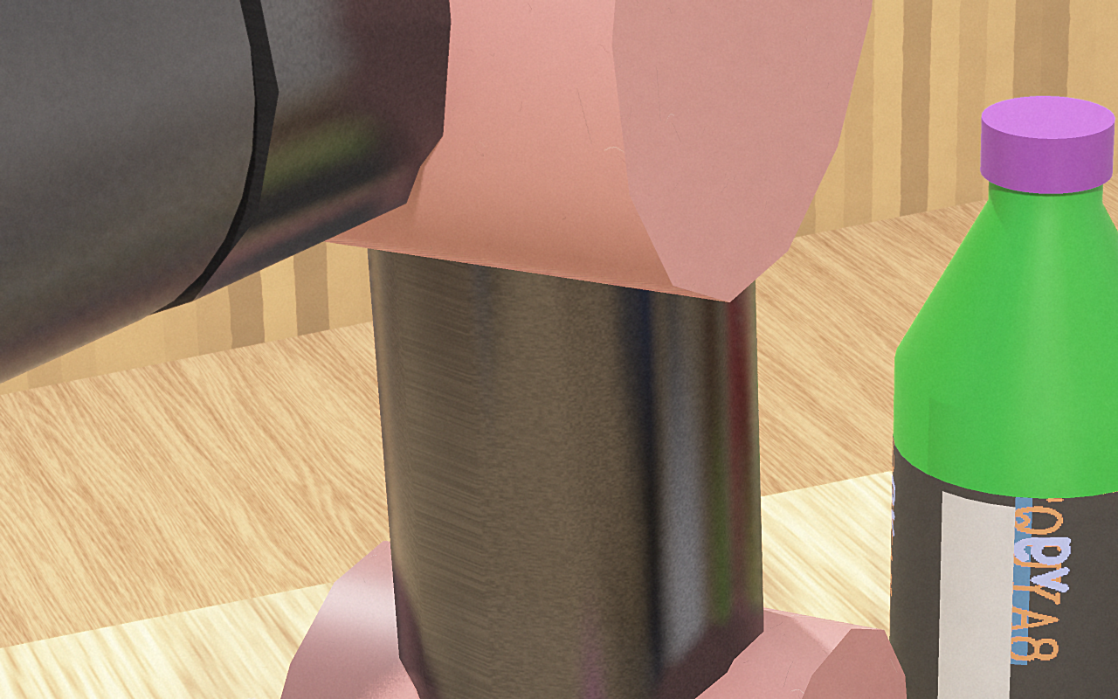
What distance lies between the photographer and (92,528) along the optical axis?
2851 mm

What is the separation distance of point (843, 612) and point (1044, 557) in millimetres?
206

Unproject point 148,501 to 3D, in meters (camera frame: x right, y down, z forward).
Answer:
(-0.348, 0.128, 2.898)

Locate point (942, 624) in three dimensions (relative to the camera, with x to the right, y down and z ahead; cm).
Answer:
(9.0, 6.4, 79.8)

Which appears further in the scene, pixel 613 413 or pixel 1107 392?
pixel 1107 392

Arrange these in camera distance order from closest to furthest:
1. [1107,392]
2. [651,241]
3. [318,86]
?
[318,86] < [651,241] < [1107,392]

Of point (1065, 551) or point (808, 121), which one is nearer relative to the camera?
point (808, 121)

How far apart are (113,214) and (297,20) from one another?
3.3cm

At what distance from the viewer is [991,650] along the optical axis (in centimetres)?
79.3

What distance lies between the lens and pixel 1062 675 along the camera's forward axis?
2.599 ft

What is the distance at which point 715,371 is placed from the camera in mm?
569

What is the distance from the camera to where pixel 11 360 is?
0.344 m

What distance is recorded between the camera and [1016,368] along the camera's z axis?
77.0 cm

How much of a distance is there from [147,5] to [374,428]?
2691 millimetres

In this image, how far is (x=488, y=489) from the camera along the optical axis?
0.570 m

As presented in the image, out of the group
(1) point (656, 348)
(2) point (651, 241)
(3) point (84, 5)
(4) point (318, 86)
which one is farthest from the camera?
(1) point (656, 348)

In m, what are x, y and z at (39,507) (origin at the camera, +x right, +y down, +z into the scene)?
(-0.439, 0.133, 2.892)

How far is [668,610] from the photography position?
22.87 inches

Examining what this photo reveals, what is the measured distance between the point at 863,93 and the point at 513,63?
3.063m

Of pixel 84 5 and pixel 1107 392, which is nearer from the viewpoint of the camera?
pixel 84 5

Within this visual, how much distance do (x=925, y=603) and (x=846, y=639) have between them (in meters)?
0.199

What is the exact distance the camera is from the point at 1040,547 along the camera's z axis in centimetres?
77.9

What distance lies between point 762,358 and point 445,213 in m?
2.759
